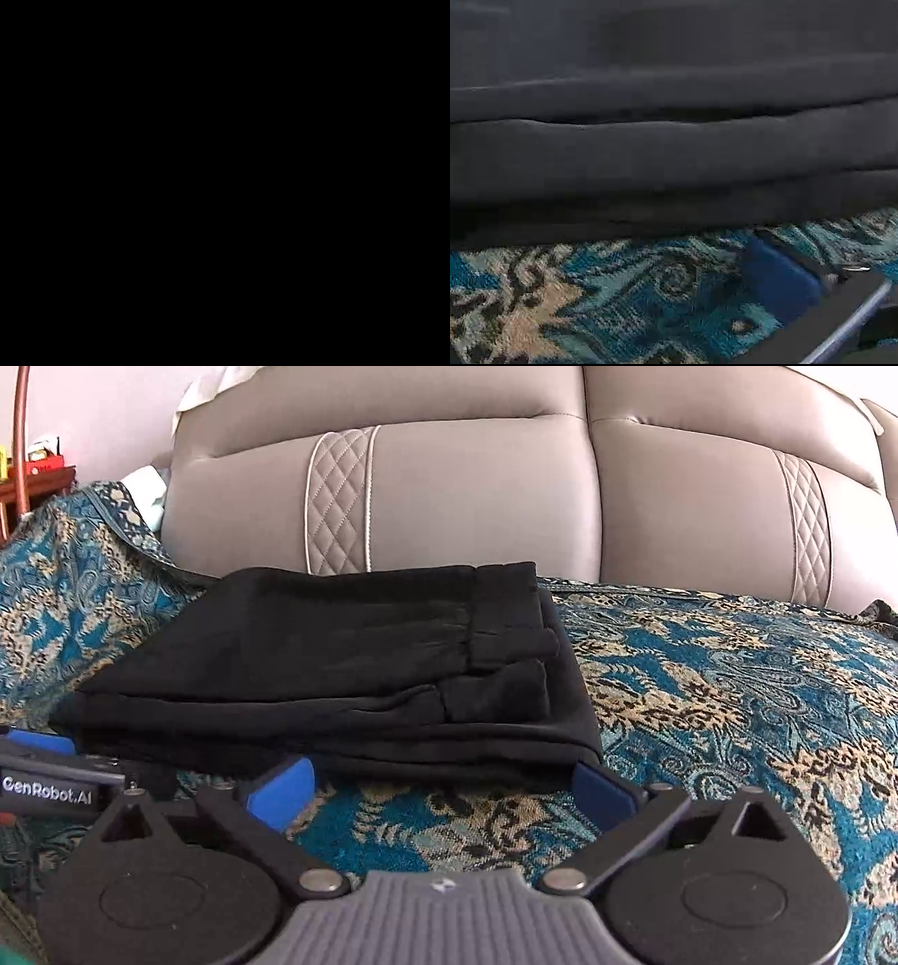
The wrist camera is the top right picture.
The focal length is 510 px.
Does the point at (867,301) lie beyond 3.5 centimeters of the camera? yes
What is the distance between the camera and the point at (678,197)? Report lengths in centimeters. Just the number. 15.1
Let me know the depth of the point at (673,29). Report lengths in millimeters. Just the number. 213
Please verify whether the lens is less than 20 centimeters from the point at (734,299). yes
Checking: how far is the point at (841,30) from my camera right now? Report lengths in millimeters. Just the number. 219
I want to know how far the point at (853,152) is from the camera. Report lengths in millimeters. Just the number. 159
